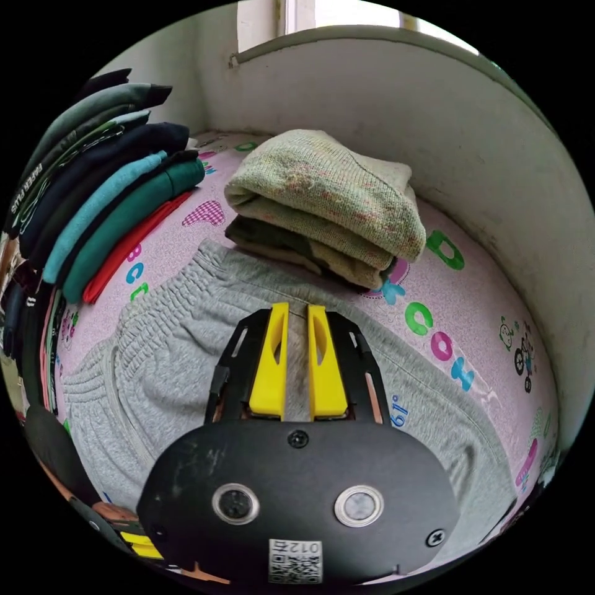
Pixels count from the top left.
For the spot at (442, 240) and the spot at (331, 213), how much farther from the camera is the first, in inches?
about 5.2 inches
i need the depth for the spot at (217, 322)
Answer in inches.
about 7.7 inches
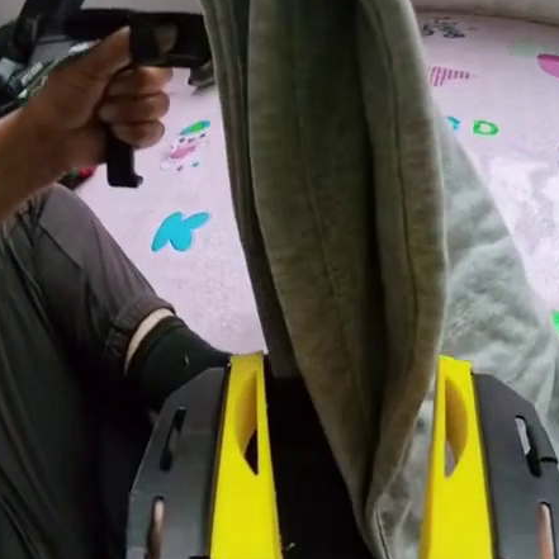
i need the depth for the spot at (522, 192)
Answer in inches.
about 17.1 inches
